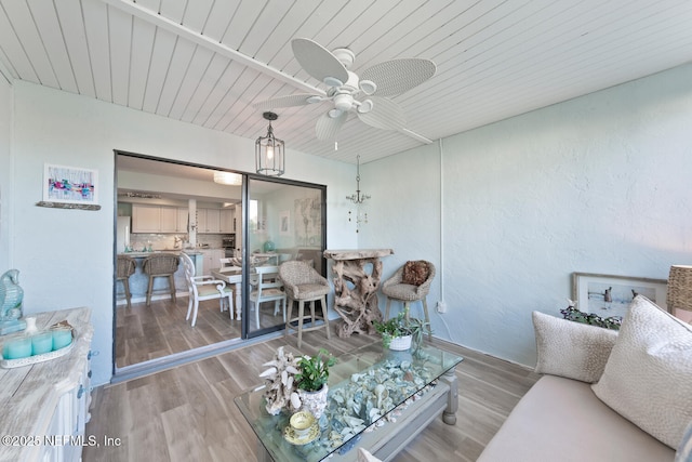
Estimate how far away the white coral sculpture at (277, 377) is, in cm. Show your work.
Opposite edges: (278, 347), (281, 412)
Actual size ≈ 30.4 cm
Size in pixels = √((281 - 278)² + (412 - 347)²) = 65 px
Focal length ≈ 250 px
Distance from the camera = focal length · actual size / size in pixels = 250 · 30.4 / 65 = 116.9 cm
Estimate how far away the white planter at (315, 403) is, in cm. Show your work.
Opposite edges: (325, 383), (317, 418)
Actual size ≈ 16.6 cm
Size in pixels = √((325 - 317)² + (418 - 383)²) = 36 px
Distance from the camera = focal length · actual size / size in pixels = 250 · 16.6 / 36 = 115.3 cm
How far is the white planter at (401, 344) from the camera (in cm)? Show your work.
Opposite edges: (388, 345), (412, 342)
Actual size ≈ 17.3 cm
Size in pixels = √((412 - 388)² + (345 - 342)²) = 24 px
Distance from the camera = focal length · actual size / size in pixels = 250 · 17.3 / 24 = 180.2 cm
